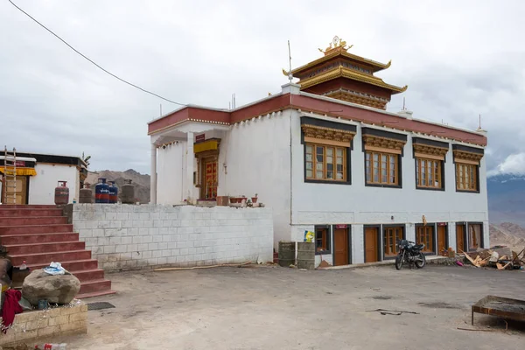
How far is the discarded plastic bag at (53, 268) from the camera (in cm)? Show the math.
Edge pixels: (43, 268), (65, 270)
Physical span ≈ 34.3 cm
Span in pixels = √((65 − 43)² + (270 − 268)²) = 22 px
Focal length ≈ 410 px
Distance from the camera = focal length × physical span / span in pixels = 410 × 34.3 / 22 = 639.2 cm
